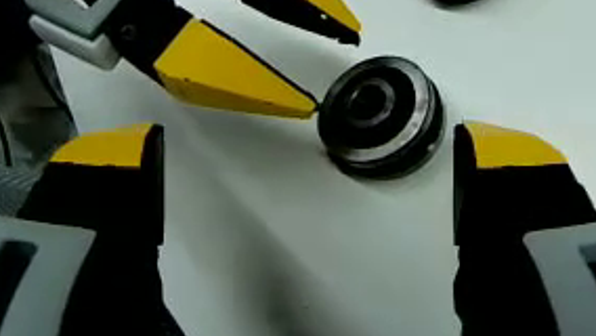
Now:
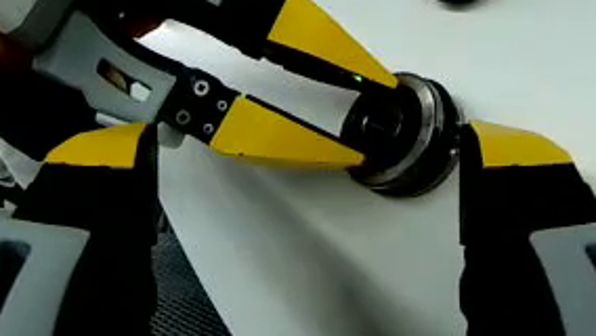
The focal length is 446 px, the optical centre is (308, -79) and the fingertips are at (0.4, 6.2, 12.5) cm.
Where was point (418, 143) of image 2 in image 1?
[411, 129]
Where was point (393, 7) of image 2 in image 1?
out of view
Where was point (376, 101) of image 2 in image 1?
[365, 81]
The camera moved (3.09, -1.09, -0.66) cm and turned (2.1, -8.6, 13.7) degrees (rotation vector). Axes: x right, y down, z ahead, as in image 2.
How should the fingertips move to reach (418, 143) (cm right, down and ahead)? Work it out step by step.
Match in image 1: (411, 129)
Lens distortion: significant, but it mostly cancels in the depth
Without the rotation = (411, 129) rotated by (-2.1, 8.6, -13.7) degrees = (540, 121)
Parallax in x = 540 - 418 = 122 px
Pixels from centre = 540 - 308 = 232 px
Depth = (focal length · move right - pixels from centre · move ahead) / parallax = (446 · 3.09 - 232 · (-0.66)) / 122 = (1378.14 - (-153.12)) / 122 = 1531.26 / 122 = 12.6 cm
Right of the camera ≈ 3.5 cm
Down from the camera ≈ 7.1 cm
From the fingertips = (right, down, depth) - fingertips = (3.5, 7.1, 12.6) - (0.4, 6.2, 12.5) = (3.1, 0.9, 0.1) cm
Between the fingers? maybe
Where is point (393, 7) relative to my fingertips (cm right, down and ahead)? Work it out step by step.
Match in image 1: out of view, so can't triangulate
Depth by eye ≈ 20.3 cm
Right of the camera ≈ 4.0 cm
Down from the camera ≈ 4.0 cm
From the fingertips = (right, down, depth) - fingertips = (4.0, 4.0, 20.3) - (0.4, 6.2, 12.5) = (3.6, -2.2, 7.8) cm
Between the fingers? no
